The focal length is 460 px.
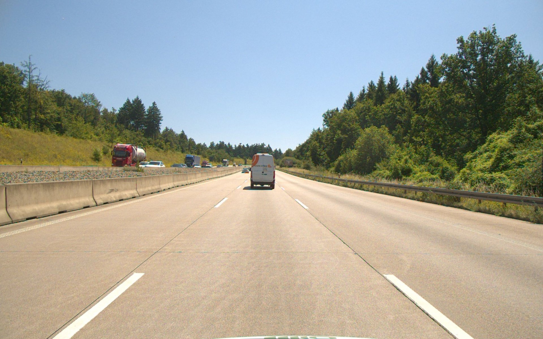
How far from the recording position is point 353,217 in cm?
1521

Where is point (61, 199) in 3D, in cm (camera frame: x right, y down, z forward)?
(-731, 106, 1557)

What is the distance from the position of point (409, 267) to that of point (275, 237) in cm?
379

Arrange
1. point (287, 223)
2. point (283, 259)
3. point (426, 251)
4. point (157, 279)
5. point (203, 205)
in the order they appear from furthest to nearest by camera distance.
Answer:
point (203, 205), point (287, 223), point (426, 251), point (283, 259), point (157, 279)

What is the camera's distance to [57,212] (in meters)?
14.9

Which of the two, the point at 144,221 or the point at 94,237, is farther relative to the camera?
the point at 144,221

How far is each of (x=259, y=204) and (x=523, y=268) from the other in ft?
45.8

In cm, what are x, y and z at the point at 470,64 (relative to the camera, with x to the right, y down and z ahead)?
(2415, -1211, 5659)

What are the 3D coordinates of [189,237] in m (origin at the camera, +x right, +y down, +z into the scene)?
(-1.95, 1.51, 10.21)

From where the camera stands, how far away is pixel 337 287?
5955 millimetres

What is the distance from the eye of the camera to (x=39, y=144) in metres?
72.3

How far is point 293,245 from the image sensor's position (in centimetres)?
922

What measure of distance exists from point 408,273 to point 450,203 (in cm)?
1565

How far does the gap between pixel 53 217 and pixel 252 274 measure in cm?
971

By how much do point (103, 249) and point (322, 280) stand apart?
4516 millimetres

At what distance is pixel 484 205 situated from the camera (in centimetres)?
1834

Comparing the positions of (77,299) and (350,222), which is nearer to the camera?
(77,299)

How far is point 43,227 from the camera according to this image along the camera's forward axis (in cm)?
1174

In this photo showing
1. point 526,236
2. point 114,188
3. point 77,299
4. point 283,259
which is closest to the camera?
point 77,299

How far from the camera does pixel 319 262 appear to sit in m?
7.62

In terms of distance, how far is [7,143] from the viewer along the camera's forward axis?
206 feet

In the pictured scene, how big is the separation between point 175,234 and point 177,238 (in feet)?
1.65

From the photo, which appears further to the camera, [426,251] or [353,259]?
[426,251]
